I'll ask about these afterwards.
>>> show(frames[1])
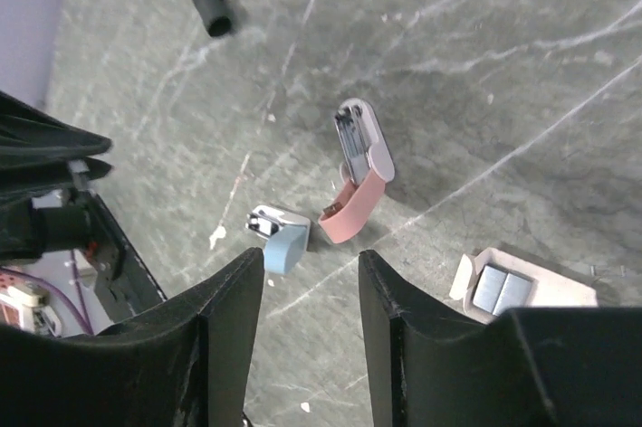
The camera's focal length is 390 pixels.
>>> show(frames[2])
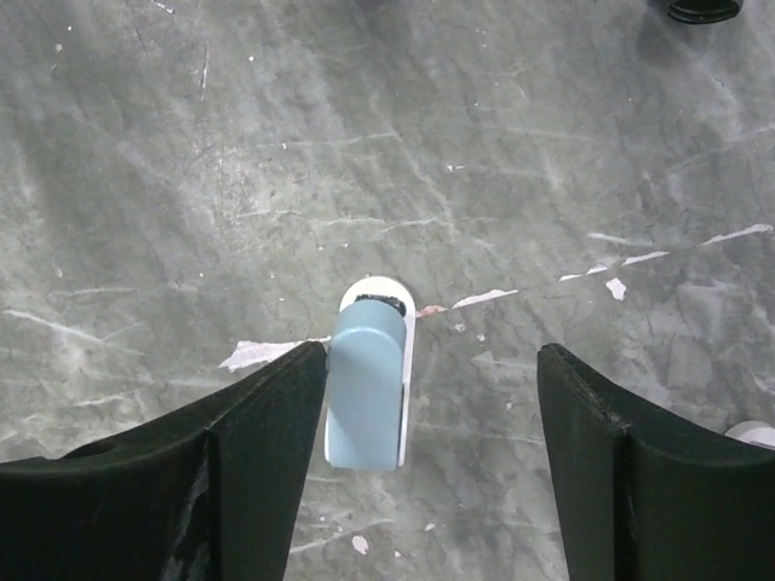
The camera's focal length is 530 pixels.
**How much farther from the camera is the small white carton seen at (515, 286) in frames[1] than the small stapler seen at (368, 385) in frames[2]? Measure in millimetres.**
65 mm

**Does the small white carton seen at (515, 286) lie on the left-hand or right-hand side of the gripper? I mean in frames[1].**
right

